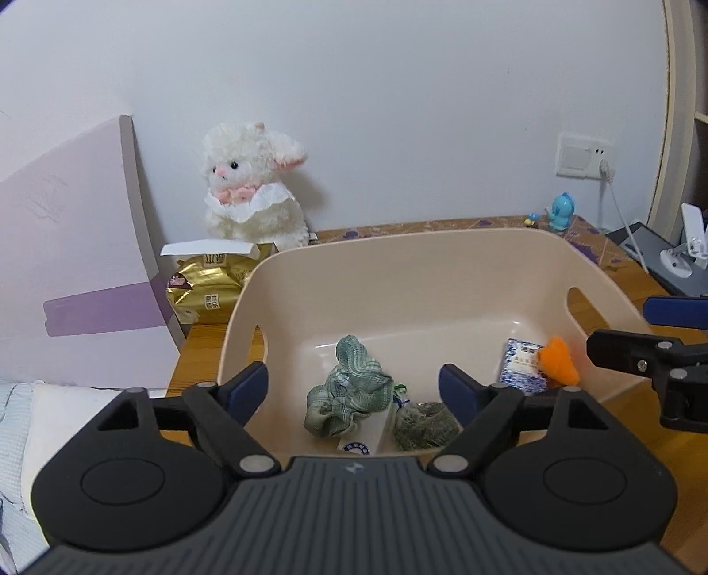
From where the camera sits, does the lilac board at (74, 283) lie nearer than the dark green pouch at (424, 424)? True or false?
false
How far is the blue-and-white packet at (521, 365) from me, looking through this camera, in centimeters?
The blue-and-white packet at (521, 365) has a depth from the camera of 27.0 cm.
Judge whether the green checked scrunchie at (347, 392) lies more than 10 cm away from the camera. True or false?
true
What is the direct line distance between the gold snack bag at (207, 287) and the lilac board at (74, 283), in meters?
distance from the gold snack bag at (207, 287) to the lilac board at (74, 283) is roughly 0.372 m
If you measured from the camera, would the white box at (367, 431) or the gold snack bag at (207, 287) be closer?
When the white box at (367, 431) and the gold snack bag at (207, 287) are compared by distance to the camera, the closer is the white box.
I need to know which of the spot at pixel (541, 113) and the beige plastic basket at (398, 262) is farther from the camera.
Of the spot at pixel (541, 113) and the beige plastic basket at (398, 262), the camera is farther from the spot at pixel (541, 113).
